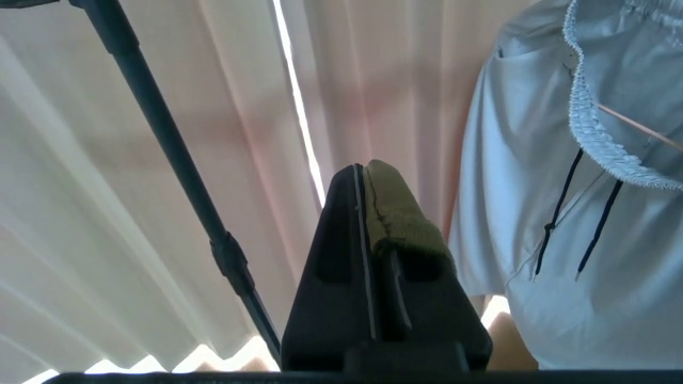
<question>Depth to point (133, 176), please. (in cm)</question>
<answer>64.2 cm.</answer>
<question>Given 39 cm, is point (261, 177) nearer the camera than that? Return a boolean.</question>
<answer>False</answer>
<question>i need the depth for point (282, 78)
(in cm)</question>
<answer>55.1 cm.</answer>
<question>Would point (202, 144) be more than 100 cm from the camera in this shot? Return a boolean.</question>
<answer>False</answer>
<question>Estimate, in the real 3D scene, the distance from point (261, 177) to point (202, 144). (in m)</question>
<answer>0.126 m.</answer>
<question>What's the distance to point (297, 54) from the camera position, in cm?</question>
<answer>52.7 cm.</answer>
